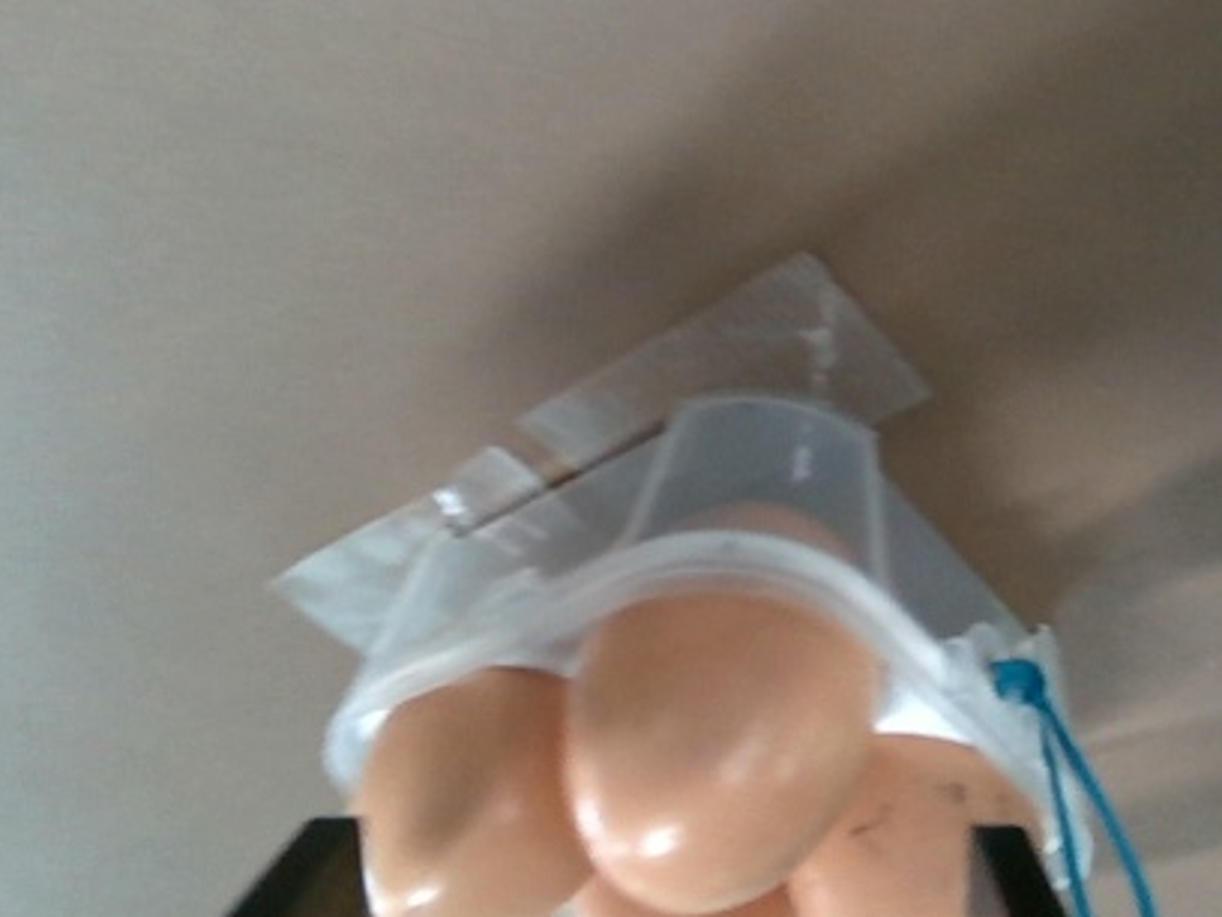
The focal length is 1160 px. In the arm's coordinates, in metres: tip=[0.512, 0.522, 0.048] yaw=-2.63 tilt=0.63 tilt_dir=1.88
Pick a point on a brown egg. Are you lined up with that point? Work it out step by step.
Brown egg: pixel (882, 885)
Going straight down, the gripper lands at: (730, 575)
Offset right in the picture ≈ 0.029 m
Offset up in the picture ≈ -0.009 m
Picture right, in the arm's axes = (cos(yaw), sin(yaw)) = (cos(-2.63), sin(-2.63)) = (-0.872, -0.490)
Picture up, in the arm's axes = (-sin(yaw), cos(yaw)) = (0.490, -0.872)
Move = offset right × picture right + offset up × picture up = 0.029 × (-0.872, -0.490) + (-0.009) × (0.490, -0.872) = (-0.030, -0.006) m
Goal = tip + move = (0.512, 0.522) + (-0.030, -0.006) = (0.482, 0.516) m
Distance to move = √((-0.030)² + (-0.006)²) = 0.031 m
Lined up (within 0.02 m)? 0.031 ≥ 0.02, so no
